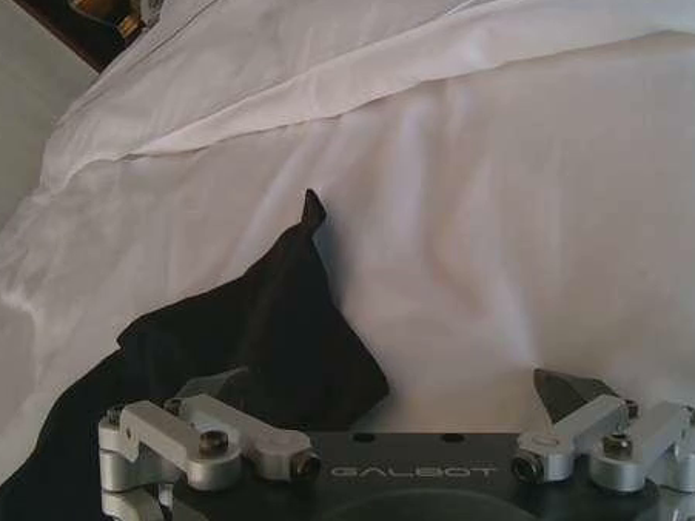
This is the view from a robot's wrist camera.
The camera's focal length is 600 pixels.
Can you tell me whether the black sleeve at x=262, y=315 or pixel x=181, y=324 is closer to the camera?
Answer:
black sleeve at x=262, y=315
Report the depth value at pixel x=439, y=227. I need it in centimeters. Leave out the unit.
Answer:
27.8
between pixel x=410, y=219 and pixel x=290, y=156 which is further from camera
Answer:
pixel x=290, y=156
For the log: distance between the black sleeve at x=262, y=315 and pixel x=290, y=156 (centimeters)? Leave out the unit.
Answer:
14.8
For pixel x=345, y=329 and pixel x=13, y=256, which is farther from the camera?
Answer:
pixel x=13, y=256
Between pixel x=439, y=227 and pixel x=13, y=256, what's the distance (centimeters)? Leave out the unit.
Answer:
98.0
